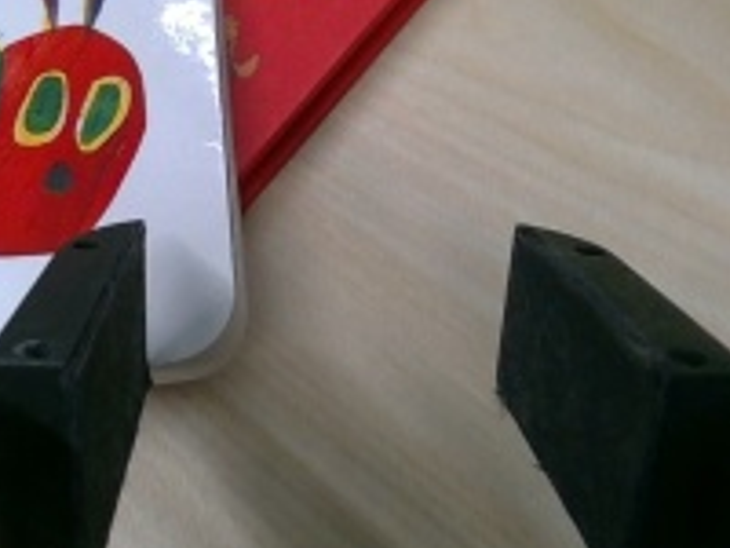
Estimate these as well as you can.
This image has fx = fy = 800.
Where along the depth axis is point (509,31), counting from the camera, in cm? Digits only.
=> 15.2
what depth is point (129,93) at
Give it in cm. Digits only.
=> 12.1
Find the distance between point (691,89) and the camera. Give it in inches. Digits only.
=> 5.8
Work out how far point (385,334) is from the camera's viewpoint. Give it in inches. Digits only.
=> 5.1
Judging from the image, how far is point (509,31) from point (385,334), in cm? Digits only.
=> 6.5
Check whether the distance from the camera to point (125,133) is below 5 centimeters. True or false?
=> False.
